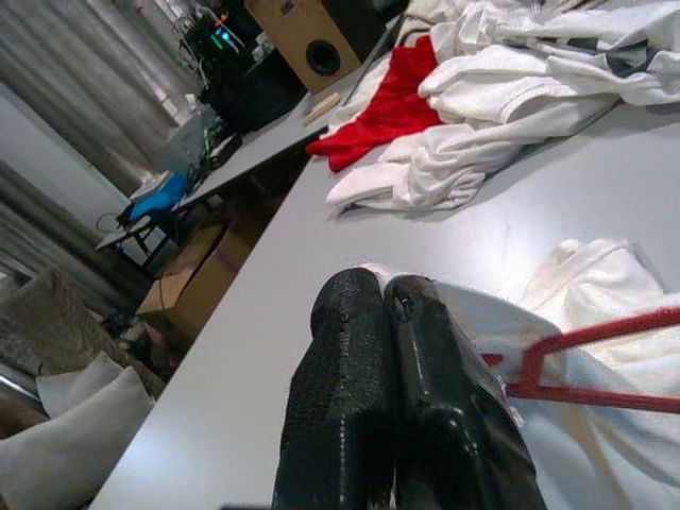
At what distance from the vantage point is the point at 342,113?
97.3 centimetres

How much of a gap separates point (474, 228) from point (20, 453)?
1.225m

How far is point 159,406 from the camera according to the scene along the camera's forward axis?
2.150ft

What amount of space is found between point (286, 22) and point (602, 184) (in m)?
1.105

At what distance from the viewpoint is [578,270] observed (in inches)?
13.69

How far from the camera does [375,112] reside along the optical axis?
819mm

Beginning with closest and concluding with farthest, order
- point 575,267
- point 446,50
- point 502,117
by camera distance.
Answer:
point 575,267 < point 502,117 < point 446,50

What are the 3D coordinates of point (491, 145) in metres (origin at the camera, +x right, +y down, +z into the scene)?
(0.169, -0.127, 0.493)

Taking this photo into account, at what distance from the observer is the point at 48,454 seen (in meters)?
1.058

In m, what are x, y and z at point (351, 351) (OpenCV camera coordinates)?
(0.001, 0.015, 0.067)

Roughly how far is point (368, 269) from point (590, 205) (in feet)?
1.220

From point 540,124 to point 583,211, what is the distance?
133 mm

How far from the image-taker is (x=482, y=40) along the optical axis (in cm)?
59.7

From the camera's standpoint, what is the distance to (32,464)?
105.6 cm

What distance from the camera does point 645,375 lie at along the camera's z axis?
261 mm

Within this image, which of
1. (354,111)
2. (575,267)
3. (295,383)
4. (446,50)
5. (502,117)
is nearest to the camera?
(295,383)

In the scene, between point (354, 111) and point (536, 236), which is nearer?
point (536, 236)

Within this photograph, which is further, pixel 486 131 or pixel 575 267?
pixel 486 131

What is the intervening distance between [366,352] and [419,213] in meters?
0.506

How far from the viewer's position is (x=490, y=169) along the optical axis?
50.7 cm

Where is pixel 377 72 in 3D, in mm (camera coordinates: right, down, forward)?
(80, -428, 1005)

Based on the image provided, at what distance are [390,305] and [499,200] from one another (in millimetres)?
434
